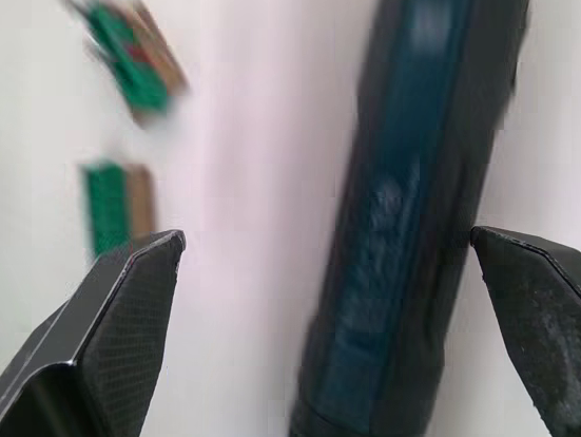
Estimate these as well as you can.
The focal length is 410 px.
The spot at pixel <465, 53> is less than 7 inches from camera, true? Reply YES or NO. YES
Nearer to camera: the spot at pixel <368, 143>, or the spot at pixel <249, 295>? the spot at pixel <368, 143>
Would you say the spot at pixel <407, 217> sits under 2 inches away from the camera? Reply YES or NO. NO
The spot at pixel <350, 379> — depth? 3.9 inches
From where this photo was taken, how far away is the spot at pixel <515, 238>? 3.2 inches
